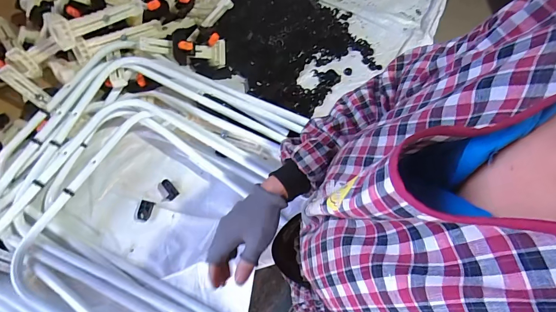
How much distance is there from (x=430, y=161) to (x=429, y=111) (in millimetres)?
40

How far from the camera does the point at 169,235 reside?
26.15 inches

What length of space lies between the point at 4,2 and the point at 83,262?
0.775 m

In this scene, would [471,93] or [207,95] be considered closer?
[471,93]

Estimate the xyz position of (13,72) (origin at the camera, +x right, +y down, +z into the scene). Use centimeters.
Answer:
(-55.8, -17.7, 70.0)

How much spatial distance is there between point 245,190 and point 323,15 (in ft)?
1.875

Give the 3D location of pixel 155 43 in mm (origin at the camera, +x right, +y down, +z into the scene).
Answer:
(-275, -253, 747)

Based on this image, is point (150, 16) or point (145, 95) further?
point (150, 16)

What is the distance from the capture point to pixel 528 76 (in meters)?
0.196

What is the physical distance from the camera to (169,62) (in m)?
0.735

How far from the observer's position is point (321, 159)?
417 mm

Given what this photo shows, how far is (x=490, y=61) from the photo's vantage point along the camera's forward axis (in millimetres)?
227

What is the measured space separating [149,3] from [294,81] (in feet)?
1.322

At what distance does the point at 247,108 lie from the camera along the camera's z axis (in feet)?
2.359

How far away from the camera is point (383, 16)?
0.984m

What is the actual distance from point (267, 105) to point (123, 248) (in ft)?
1.328

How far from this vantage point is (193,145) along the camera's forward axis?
712 millimetres

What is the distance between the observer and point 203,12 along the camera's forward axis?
0.844 metres

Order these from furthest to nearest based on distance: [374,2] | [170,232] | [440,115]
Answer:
[374,2], [170,232], [440,115]

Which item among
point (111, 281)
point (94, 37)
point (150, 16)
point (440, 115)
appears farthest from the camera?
point (150, 16)

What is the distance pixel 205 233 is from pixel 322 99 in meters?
0.424

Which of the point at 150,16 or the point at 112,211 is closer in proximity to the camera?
the point at 112,211

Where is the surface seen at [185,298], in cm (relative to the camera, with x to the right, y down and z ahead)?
(-16.7, 25.8, 59.9)
